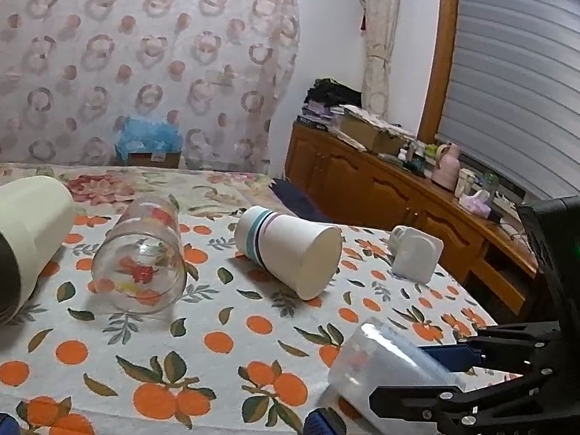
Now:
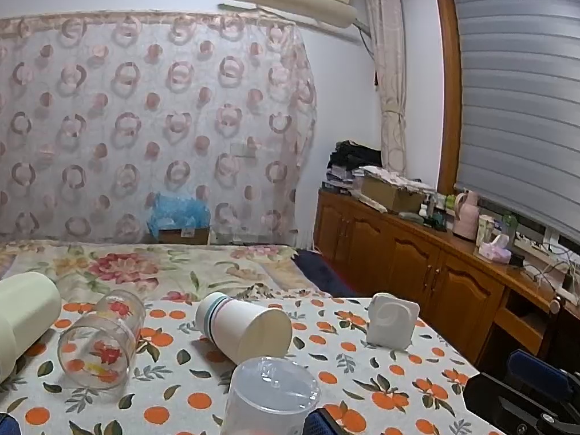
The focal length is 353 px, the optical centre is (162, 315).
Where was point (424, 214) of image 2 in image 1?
[403, 158]
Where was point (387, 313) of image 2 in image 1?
[408, 246]
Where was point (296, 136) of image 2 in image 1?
[276, 68]
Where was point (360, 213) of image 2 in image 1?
[338, 149]
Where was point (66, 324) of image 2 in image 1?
[77, 240]
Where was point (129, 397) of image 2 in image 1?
[181, 322]
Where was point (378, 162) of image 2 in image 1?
[358, 103]
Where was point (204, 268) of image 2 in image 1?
[181, 191]
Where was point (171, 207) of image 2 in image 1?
[141, 130]
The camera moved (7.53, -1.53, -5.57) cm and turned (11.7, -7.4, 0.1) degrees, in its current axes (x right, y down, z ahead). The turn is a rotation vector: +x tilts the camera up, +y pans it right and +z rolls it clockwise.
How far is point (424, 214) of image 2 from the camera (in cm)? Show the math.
Match in image 1: (403, 158)
Lens distortion: too large to triangulate
Depth by eye: about 143.8 cm
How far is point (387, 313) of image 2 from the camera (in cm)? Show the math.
Match in image 1: (408, 246)
Lens distortion: too large to triangulate
Depth by eye: about 36.9 cm
